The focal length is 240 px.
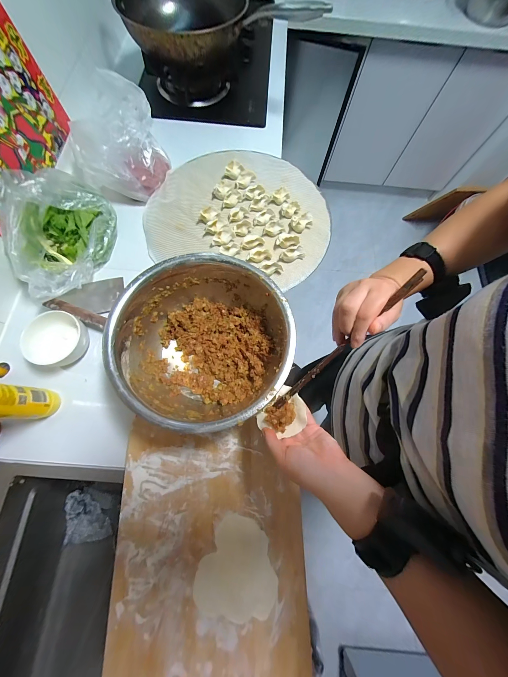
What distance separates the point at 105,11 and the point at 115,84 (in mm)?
384

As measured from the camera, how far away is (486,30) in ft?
3.190

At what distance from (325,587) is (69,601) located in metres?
0.988

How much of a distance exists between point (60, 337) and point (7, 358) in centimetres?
12.9

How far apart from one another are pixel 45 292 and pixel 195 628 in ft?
1.955

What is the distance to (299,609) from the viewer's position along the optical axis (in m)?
0.353

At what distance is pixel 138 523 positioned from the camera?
0.375 m

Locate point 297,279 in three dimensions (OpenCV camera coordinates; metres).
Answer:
(0.102, -0.140, 0.554)

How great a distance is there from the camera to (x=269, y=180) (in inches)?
26.24

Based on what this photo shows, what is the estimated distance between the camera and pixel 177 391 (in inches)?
17.71

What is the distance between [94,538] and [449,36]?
7.523 feet

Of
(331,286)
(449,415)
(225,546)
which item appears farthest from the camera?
(331,286)

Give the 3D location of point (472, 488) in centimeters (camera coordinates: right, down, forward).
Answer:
(16.6, 11.4, 18.1)

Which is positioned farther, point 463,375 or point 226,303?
point 226,303

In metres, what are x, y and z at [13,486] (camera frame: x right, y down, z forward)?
(-0.426, 0.261, 0.413)

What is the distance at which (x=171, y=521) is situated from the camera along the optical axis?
0.377 meters

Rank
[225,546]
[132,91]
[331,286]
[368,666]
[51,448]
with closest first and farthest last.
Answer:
[225,546] < [51,448] < [132,91] < [368,666] < [331,286]

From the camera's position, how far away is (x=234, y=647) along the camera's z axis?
0.337 m

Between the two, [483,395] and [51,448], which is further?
[51,448]

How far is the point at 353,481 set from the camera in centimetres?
26.4

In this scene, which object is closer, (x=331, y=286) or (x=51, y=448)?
(x=51, y=448)

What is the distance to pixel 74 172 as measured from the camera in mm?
572

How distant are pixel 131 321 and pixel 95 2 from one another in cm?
100.8
